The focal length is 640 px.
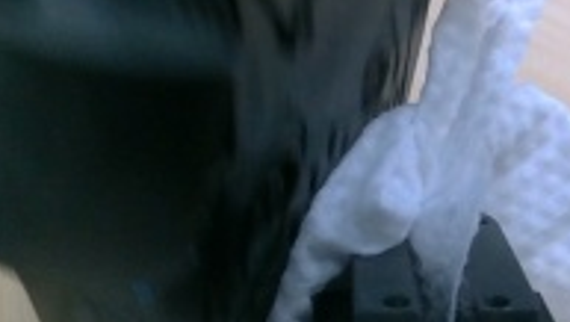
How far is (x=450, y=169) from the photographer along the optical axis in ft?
0.308

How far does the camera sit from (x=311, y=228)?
3.60 inches

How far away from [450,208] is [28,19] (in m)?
0.068

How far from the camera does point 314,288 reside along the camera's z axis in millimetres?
88

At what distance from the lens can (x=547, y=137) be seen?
0.303ft

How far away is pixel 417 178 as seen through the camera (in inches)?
3.73

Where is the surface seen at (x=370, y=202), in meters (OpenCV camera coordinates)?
(0.013, 0.006, 0.093)

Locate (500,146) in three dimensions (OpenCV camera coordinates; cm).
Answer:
(3.3, -0.2, 9.5)

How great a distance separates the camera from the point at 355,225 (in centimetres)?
9.0

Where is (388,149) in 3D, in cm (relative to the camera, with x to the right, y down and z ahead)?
(1.6, -0.2, 10.0)

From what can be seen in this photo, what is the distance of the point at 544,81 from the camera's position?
0.904 ft

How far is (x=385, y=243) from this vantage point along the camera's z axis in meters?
0.089

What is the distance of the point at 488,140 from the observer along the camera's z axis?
0.094 m
